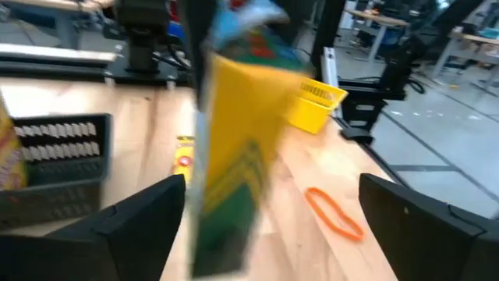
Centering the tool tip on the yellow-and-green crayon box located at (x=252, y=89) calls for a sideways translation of 0.010 meters left.
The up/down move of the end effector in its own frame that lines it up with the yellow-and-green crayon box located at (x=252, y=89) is 0.045 meters up.
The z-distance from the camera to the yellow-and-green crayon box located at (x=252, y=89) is 0.072 meters.
